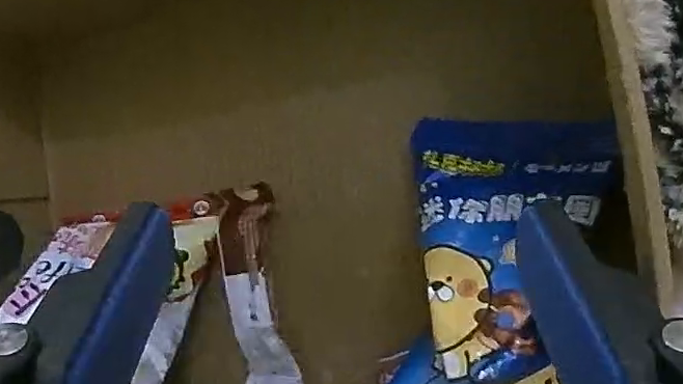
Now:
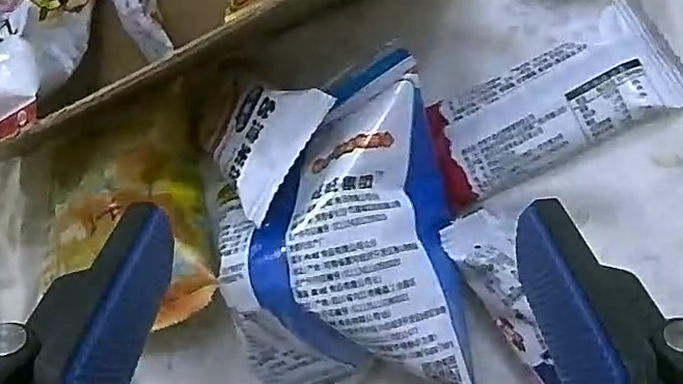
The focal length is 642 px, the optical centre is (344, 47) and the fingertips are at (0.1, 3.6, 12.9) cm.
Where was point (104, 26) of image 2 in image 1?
[203, 313]
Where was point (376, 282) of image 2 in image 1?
out of view
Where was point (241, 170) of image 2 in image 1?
out of view
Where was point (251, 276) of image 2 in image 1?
out of view
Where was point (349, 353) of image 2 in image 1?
out of view
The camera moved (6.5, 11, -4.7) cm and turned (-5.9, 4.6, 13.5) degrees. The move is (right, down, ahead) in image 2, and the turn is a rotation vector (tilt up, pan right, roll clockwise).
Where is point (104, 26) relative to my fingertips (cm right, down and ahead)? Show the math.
Same point in image 1: (203, 313)
Lens distortion: too large to triangulate
Depth by eye ≈ 30.4 cm
Right of the camera ≈ -12.0 cm
Down from the camera ≈ -1.1 cm
From the fingertips = (right, down, depth) - fingertips = (-12.0, -1.1, 30.4) - (0.1, 3.6, 12.9) = (-12.1, -4.7, 17.5) cm
Would closing now pinch that exact spot? no
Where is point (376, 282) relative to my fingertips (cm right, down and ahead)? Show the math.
Same point in image 1: out of view, so can't triangulate
Depth by eye ≈ 17.0 cm
Right of the camera ≈ 0.9 cm
Down from the camera ≈ 6.5 cm
From the fingertips = (right, down, depth) - fingertips = (0.9, 6.5, 17.0) - (0.1, 3.6, 12.9) = (0.8, 2.9, 4.1) cm
Would closing now pinch that exact spot? no
